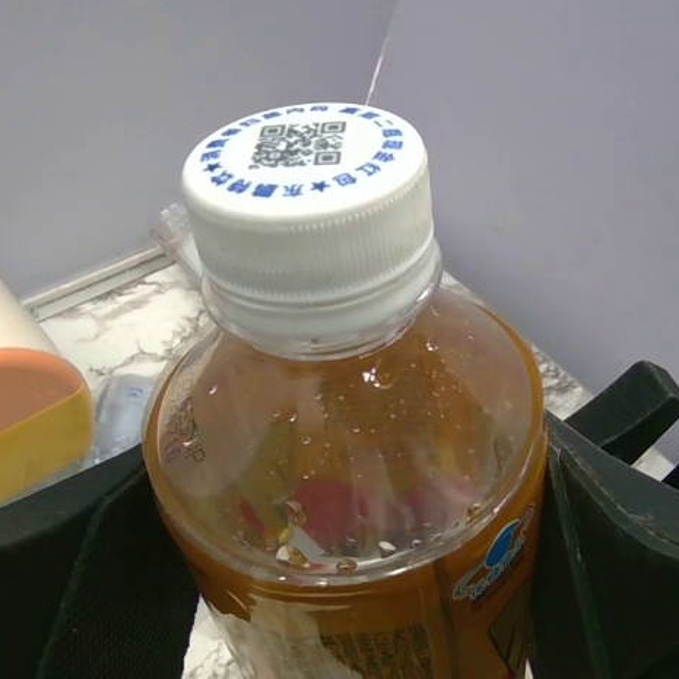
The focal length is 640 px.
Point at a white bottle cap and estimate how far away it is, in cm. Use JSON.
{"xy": [304, 178], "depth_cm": 7.5}
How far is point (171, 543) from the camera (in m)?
0.071
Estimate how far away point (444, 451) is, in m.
0.090
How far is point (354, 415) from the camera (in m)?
0.088
